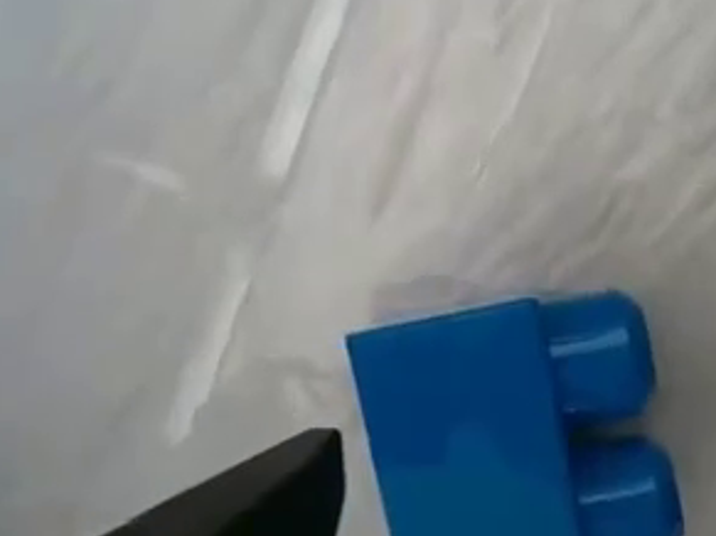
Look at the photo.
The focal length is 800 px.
farther from camera (the spot at 227,89 vs the blue block located at 503,461) - The spot at 227,89.
the blue block located at 503,461–the spot at 230,224 distance - 8.5cm.
the spot at 262,365 range from camera - 19.2cm.
camera depth of the spot at 640,111 - 17.3cm.
